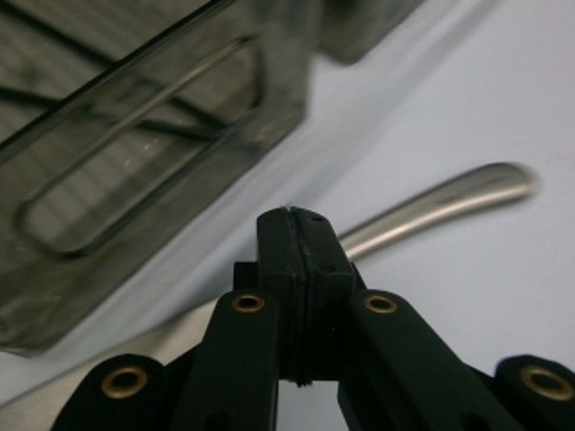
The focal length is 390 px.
Could you work out the distance between the utensil at pixel (450, 193) and point (390, 49) (cm)?
Answer: 8.8
i need the depth for point (168, 239)
Report lengths in cm.
Answer: 14.8
How far from the camera would you say the utensil at pixel (450, 193) is (cm)?
Answer: 15.4
From the camera's point of view, which is nearer: point (47, 70) or point (302, 281)?
Answer: point (302, 281)
Find the depth of point (459, 52). Report lengths in cm.
Answer: 19.6
does point (58, 218) exceed 21 centimeters in distance from the camera
Return a boolean.
Answer: false
